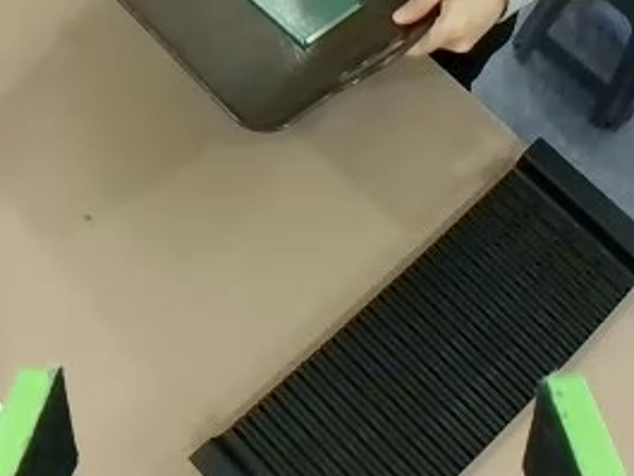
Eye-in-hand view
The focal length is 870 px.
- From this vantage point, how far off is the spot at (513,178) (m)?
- 0.879 m
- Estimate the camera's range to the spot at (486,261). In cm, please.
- 84.6 cm
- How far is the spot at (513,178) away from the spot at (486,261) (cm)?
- 9.8 cm
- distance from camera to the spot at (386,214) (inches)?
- 34.9 in
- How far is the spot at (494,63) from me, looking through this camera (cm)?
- 198.6 cm
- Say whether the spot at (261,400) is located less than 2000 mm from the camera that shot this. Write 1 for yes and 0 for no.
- 1
